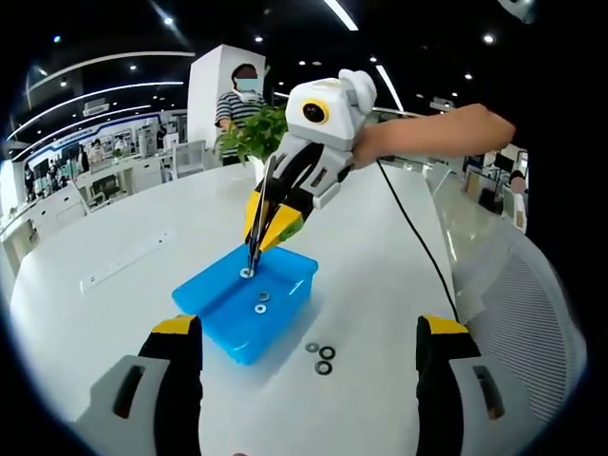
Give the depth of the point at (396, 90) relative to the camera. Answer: 4013 millimeters
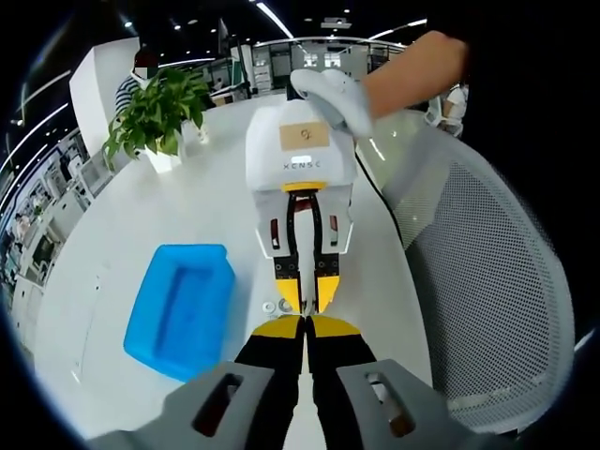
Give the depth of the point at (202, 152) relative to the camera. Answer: 603 millimeters
